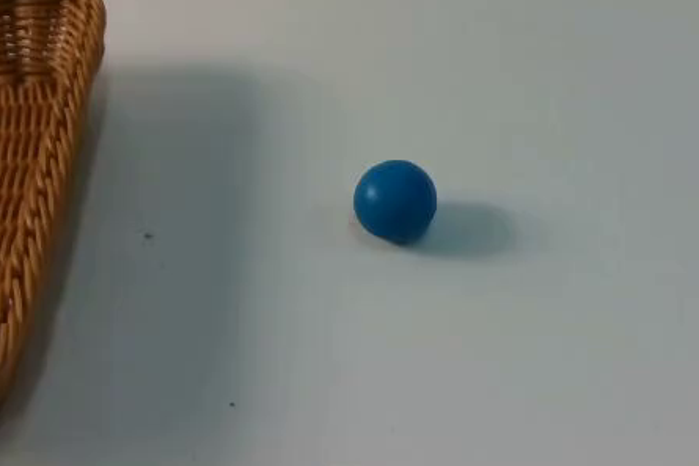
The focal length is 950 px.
The estimated depth of the small blue round ball from the camera is 491 millimeters.
Side to side, the width of the small blue round ball is about 43 millimeters.
